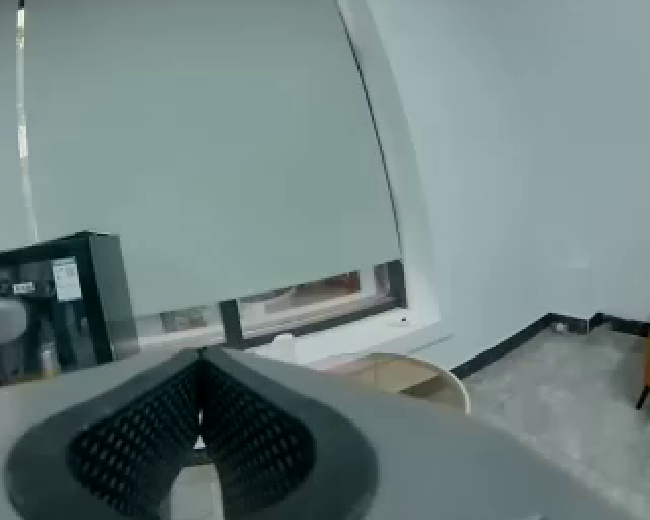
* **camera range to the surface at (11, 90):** 0.762 m
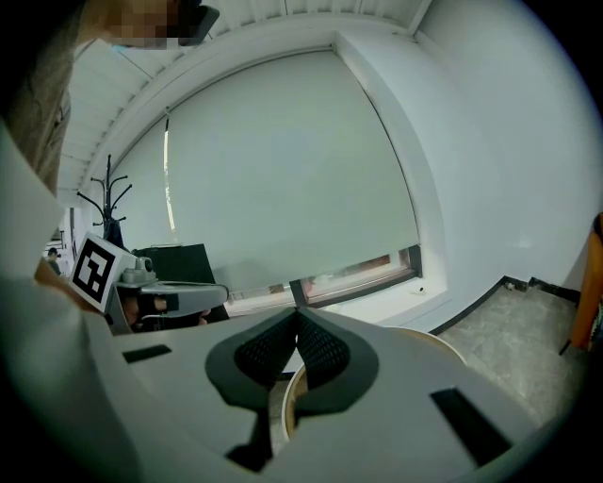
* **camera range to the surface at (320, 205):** 0.810 m
